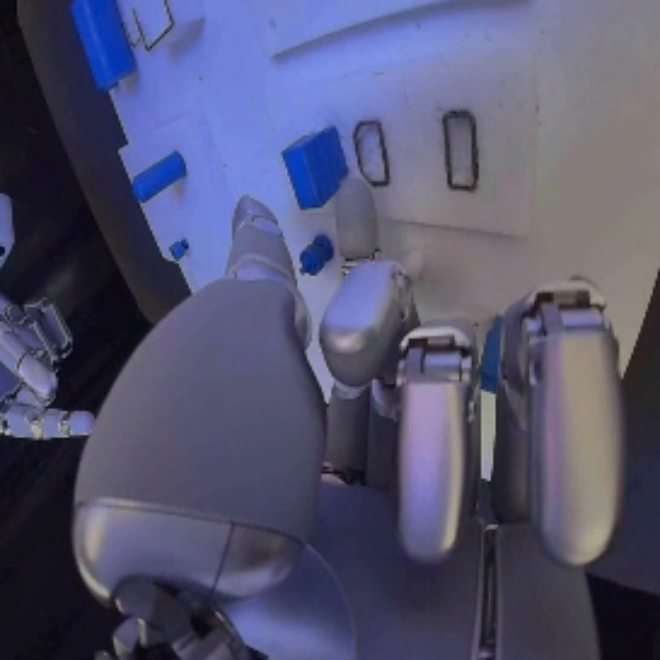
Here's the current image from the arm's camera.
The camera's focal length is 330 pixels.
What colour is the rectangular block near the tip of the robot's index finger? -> Blue
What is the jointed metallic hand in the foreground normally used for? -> Grasping and handling objects
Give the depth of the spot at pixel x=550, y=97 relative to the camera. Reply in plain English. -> The distance from the camera to the spot at pixel x=550, y=97 comes out to 8.4 cm.
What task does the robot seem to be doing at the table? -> It seems to be reaching for small parts on the table to pick them up.
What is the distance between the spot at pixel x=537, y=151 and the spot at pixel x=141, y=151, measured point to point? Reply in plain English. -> As the crow flies, the spot at pixel x=537, y=151 to the spot at pixel x=141, y=151 is 27.3 cm.
